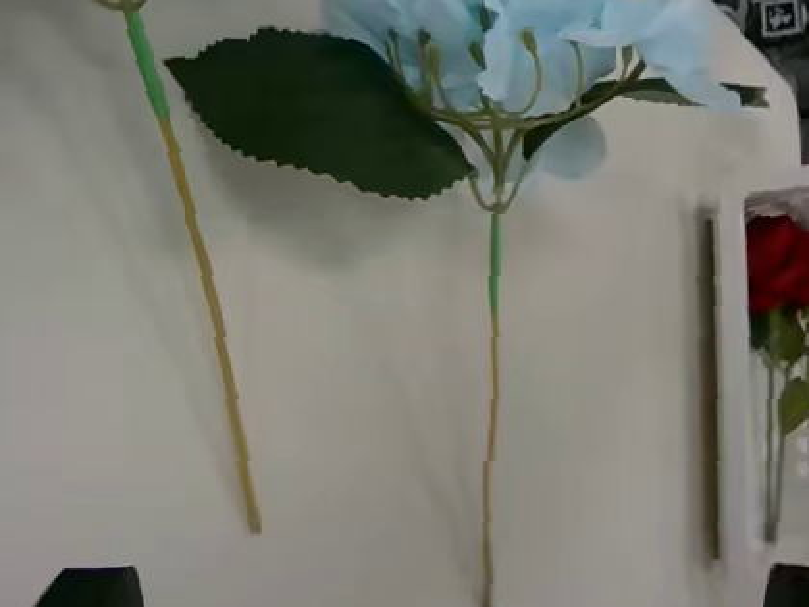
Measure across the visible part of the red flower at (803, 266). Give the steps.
True span ≈ 7.2 cm
Edges: (802, 228), (806, 307)
Apparent span = √((806 - 802)² + (307 - 228)²) = 79 px
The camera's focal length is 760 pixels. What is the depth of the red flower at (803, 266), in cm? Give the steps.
Depth = focal length × true span / apparent span = 760 × 7.2 / 79 = 69.3 cm
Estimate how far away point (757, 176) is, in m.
0.626
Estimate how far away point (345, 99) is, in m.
0.268
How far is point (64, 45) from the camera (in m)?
0.218
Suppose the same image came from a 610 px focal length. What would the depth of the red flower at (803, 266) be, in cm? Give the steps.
Depth = focal length × true span / apparent span = 610 × 7.2 / 79 = 55.6 cm
